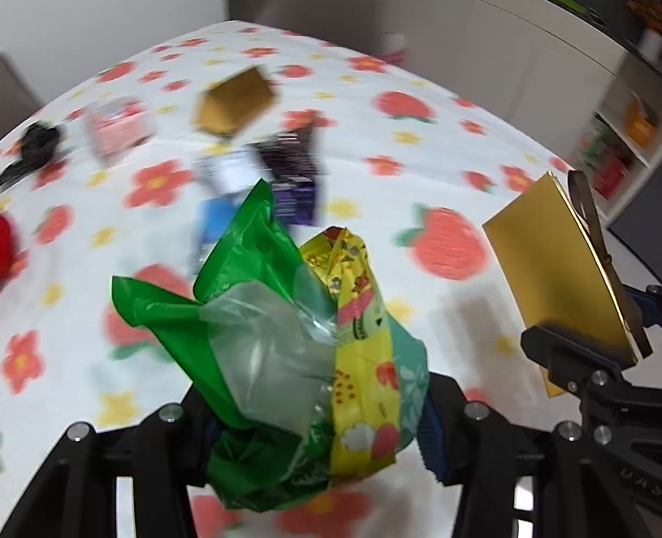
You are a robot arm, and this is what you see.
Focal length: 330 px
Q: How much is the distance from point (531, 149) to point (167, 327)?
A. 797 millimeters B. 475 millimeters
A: B.
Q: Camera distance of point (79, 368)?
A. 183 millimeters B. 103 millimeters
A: A.
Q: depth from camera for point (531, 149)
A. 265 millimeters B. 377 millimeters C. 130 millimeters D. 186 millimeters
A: B.
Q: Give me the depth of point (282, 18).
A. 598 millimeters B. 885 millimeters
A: B.
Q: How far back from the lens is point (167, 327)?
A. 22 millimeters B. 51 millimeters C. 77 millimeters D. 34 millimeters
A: C.
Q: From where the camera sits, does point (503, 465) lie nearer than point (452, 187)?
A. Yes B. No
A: A.
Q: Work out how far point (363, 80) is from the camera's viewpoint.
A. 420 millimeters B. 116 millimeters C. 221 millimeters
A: A.
